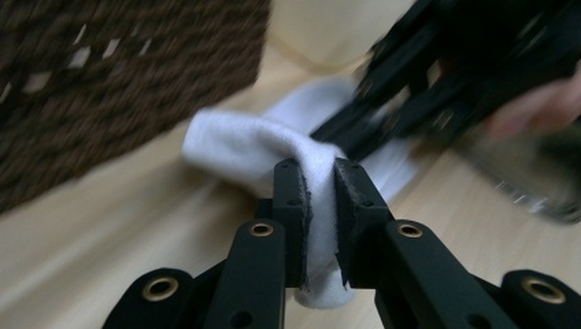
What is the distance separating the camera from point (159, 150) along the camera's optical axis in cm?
16.9

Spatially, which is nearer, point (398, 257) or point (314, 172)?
point (398, 257)

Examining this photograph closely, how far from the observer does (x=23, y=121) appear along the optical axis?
0.113 m

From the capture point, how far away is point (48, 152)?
0.413ft

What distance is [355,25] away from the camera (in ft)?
0.758

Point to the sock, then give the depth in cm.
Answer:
(274, 144), 10.6 cm

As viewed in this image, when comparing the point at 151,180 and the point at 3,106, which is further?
the point at 151,180

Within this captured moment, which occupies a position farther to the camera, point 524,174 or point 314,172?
point 524,174

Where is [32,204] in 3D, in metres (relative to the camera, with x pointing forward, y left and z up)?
(0.134, 0.117, -0.018)

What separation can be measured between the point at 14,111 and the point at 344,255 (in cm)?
12.8

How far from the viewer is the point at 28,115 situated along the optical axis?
11.3 cm

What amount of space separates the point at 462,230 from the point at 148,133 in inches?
7.74

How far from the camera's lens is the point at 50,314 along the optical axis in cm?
11.1

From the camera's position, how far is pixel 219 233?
0.484 feet

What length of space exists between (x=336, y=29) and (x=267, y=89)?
7.1 cm

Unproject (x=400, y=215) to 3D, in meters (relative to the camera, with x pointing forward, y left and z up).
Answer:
(0.181, -0.067, -0.031)

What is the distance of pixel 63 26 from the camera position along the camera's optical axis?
0.101 m
